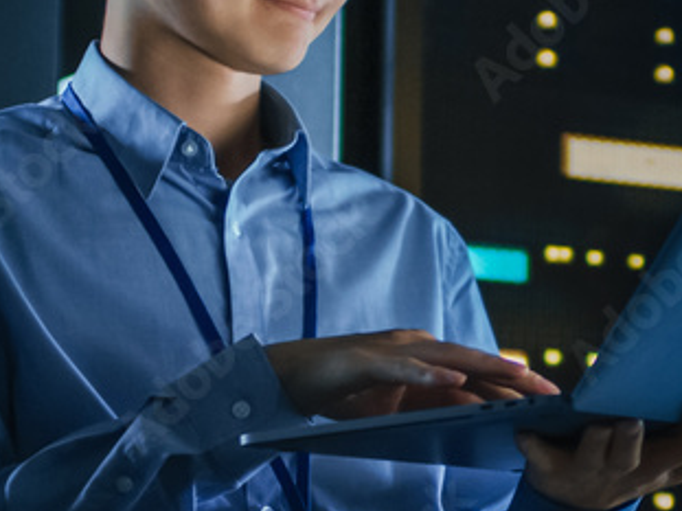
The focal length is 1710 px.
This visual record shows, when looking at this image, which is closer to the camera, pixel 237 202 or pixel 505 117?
pixel 237 202

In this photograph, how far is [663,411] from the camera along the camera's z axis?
110 cm

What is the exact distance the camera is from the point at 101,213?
1356 mm

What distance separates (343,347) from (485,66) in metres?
0.72

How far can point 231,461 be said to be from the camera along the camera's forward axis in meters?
1.16

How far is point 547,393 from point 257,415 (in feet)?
0.65

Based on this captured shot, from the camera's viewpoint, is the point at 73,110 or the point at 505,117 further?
the point at 505,117

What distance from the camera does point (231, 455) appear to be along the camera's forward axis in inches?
45.4

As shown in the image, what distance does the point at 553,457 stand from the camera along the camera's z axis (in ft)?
3.77

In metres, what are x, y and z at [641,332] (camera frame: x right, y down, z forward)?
(0.18, 0.05, 1.00)

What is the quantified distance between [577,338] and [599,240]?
4.4 inches

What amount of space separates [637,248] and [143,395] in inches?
29.5

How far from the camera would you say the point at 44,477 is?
3.76 feet

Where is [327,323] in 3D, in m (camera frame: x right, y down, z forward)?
(-0.01, 0.06, 1.43)

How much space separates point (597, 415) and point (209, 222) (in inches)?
17.4

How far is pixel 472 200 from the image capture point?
5.85 ft

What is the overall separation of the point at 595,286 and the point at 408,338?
758 millimetres

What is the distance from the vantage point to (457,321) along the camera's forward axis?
155cm

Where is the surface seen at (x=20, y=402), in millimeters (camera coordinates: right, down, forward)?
(-235, 108, 1285)

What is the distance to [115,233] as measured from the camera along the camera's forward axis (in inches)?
53.3

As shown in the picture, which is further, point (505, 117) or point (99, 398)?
point (505, 117)
